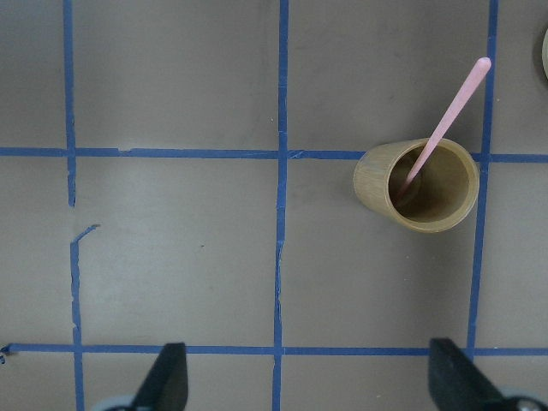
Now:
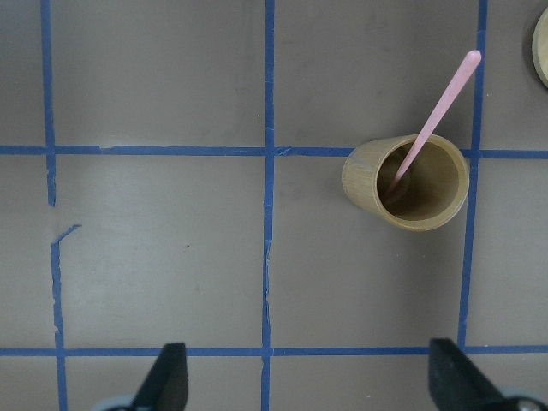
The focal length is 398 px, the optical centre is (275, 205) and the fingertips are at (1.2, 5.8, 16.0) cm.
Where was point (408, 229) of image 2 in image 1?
[419, 230]
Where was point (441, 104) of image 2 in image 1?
[452, 108]
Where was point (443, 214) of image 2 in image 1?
[453, 216]
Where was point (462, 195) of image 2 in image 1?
[472, 198]
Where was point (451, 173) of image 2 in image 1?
[461, 176]
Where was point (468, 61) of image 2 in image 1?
[478, 67]
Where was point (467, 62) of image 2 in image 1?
[478, 68]
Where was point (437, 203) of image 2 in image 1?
[447, 205]
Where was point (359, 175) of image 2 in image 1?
[370, 178]
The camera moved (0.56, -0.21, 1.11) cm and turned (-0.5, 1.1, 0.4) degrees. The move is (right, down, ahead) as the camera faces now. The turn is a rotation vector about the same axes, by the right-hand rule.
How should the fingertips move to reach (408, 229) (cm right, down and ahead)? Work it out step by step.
Match in image 1: (419, 230)
Lens distortion: small
With the camera's turn undone = (419, 230) rotated by (0.5, -1.1, -0.4) degrees = (411, 225)
Disparity in y = 225 - 229 = -4 px, too small to triangulate
Depth ≈ 33.6 cm
Right of the camera = (x - centre x) * depth / focal length = (408 - 275) * 33.6 / 398 = 11.2 cm
Down from the camera = (y - centre y) * depth / focal length = (229 - 205) * 33.6 / 398 = 2.0 cm
Offset = (right, down, depth) - fingertips = (11.2, 2.0, 33.6) - (1.2, 5.8, 16.0) = (10.0, -3.8, 17.6) cm
Would the fingertips close on that exact spot? no
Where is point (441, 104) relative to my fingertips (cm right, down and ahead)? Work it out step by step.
Match in image 1: (452, 108)
Lens distortion: small
With the camera's turn undone = (452, 108) rotated by (0.5, -1.1, -0.4) degrees = (443, 104)
Disparity in x = 443 - 441 = 2 px, too small to triangulate
Depth ≈ 28.2 cm
Right of the camera = (x - centre x) * depth / focal length = (441 - 275) * 28.2 / 398 = 11.8 cm
Down from the camera = (y - centre y) * depth / focal length = (104 - 205) * 28.2 / 398 = -7.2 cm
Offset = (right, down, depth) - fingertips = (11.8, -7.2, 28.2) - (1.2, 5.8, 16.0) = (10.6, -13.0, 12.2) cm
Would the fingertips close on that exact spot? no
